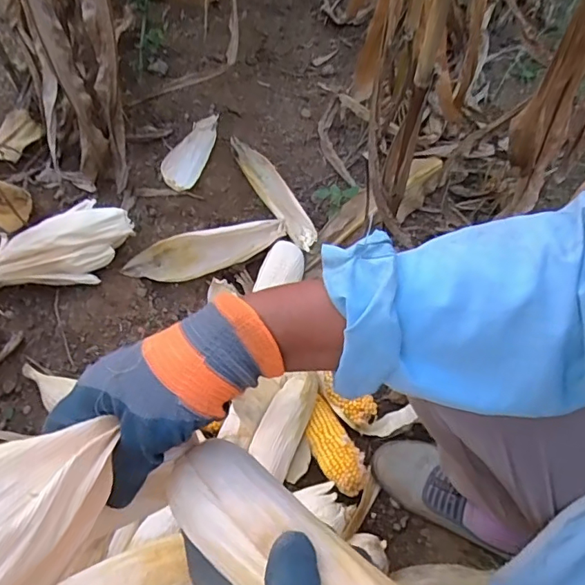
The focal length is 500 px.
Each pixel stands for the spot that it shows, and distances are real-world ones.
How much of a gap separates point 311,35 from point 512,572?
114.2 centimetres

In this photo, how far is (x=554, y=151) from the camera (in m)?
0.753

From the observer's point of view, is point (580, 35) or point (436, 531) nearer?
point (580, 35)

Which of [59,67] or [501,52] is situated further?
[501,52]

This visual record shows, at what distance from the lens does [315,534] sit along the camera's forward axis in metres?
0.285

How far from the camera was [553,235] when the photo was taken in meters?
0.285

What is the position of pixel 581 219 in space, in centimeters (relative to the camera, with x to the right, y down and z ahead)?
(16.1, -4.0, 28.3)

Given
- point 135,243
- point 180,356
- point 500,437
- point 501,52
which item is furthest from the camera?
point 501,52

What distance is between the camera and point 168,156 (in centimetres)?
88.8

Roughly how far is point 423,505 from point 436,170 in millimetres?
579

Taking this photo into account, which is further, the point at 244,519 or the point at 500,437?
the point at 500,437

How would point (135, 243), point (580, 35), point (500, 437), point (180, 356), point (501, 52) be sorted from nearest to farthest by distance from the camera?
point (180, 356) → point (500, 437) → point (580, 35) → point (135, 243) → point (501, 52)

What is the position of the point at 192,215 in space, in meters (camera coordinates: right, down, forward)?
(-0.179, -0.136, 0.887)

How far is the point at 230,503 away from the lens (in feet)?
0.940

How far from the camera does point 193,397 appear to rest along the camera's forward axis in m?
0.259

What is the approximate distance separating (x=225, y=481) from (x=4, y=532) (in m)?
0.139

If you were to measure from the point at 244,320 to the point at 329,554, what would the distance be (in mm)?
142

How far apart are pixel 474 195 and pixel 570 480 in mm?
640

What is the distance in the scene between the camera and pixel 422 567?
0.621 m

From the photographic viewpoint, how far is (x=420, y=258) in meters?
0.293

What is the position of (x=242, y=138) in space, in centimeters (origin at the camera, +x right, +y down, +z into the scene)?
(-9.9, -30.4, 98.9)

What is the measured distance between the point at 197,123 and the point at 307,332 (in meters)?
0.761

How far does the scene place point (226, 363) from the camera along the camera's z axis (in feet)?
0.869
